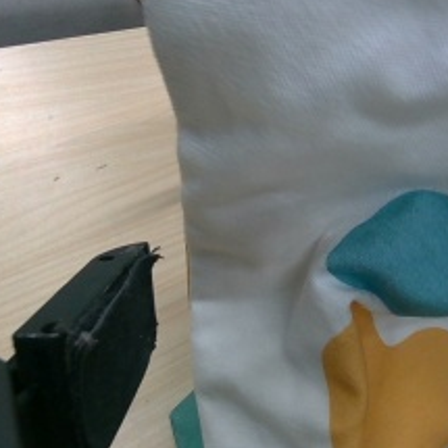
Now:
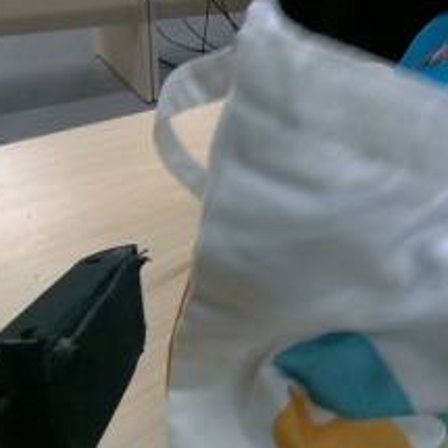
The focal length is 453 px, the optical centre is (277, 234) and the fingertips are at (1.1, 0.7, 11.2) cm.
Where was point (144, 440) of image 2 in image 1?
[173, 356]
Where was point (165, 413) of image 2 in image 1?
[189, 330]
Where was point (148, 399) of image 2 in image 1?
[176, 313]
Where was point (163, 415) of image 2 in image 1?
[188, 332]
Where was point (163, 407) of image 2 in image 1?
[188, 322]
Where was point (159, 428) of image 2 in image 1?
[186, 345]
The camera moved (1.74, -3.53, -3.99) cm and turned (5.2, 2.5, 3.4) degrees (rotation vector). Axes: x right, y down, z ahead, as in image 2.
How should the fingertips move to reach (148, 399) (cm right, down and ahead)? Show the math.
In image 1: (176, 313)
Lens distortion: small
Without the rotation = (176, 313) rotated by (-5.2, -2.5, -3.4) degrees = (159, 364)
Disparity in y = 364 - 399 = -35 px
Pixels from centre = 364 - 234 = 130 px
Depth = (focal length × move down - pixels from centre × move ahead) / disparity = (453 × (-3.53) - 130 × (-3.99)) / (-35) = (-1599.09 - (-518.7)) / (-35) = -1080.39 / (-35) = 30.9 cm
Right of the camera = (x - centre x) × depth / focal length = (148 - 277) × 30.9 / 453 = -8.8 cm
Down from the camera = (y - centre y) × depth / focal length = (399 - 234) × 30.9 / 453 = 11.3 cm
Offset = (right, down, depth) - fingertips = (-8.8, 11.3, 30.9) - (1.1, 0.7, 11.2) = (-9.9, 10.6, 19.7) cm
Is that point where the fingertips would close? no
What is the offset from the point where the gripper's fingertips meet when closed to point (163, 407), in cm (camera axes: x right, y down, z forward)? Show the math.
In image 1: (188, 322)
Lens distortion: small
Without the rotation = (188, 322) rotated by (-5.2, -2.5, -3.4) degrees = (172, 373)
Disparity in y = 373 - 407 = -34 px
Pixels from centre = 373 - 234 = 139 px
Depth = (focal length × move down - pixels from centre × move ahead) / disparity = (453 × (-3.53) - 139 × (-3.99)) / (-34) = (-1599.09 - (-554.61)) / (-34) = -1044.48 / (-34) = 30.7 cm
Right of the camera = (x - centre x) × depth / focal length = (163 - 277) × 30.7 / 453 = -7.7 cm
Down from the camera = (y - centre y) × depth / focal length = (407 - 234) × 30.7 / 453 = 11.7 cm
Offset = (right, down, depth) - fingertips = (-7.7, 11.7, 30.7) - (1.1, 0.7, 11.2) = (-8.8, 11.0, 19.5) cm
Is that point where the fingertips would close? no
